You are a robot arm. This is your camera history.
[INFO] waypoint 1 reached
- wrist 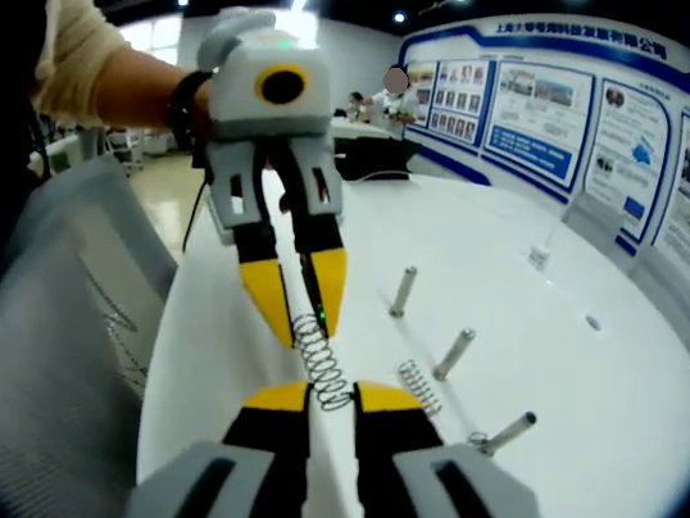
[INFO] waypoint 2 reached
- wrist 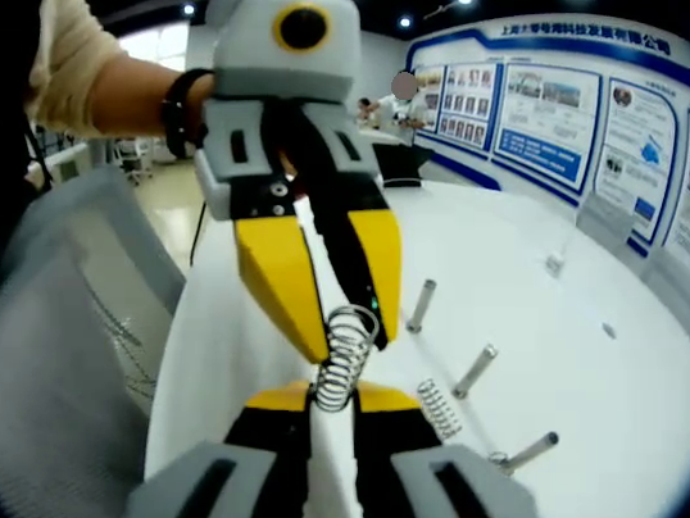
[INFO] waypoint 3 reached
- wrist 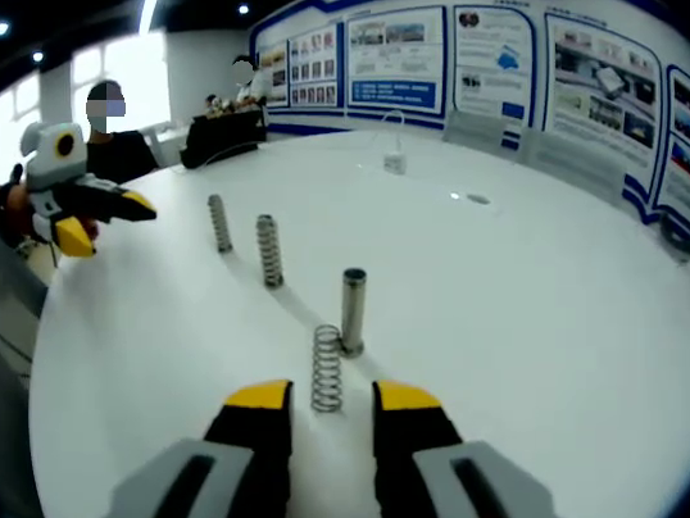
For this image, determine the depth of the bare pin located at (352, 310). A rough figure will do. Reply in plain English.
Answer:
Its depth is about 14 centimeters.
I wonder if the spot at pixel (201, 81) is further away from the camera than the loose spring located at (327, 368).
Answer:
yep
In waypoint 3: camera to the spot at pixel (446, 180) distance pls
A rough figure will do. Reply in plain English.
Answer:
That's 47 centimeters.
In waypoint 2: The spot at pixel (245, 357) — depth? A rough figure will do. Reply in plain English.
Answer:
21 centimeters.
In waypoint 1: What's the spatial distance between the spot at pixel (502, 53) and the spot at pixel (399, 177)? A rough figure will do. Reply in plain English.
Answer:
They're about 267 centimeters apart.
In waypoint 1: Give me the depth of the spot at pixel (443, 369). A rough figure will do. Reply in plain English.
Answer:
It's about 21 centimeters away.
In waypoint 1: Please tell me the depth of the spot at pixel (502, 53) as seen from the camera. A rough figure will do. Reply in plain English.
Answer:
About 184 centimeters.
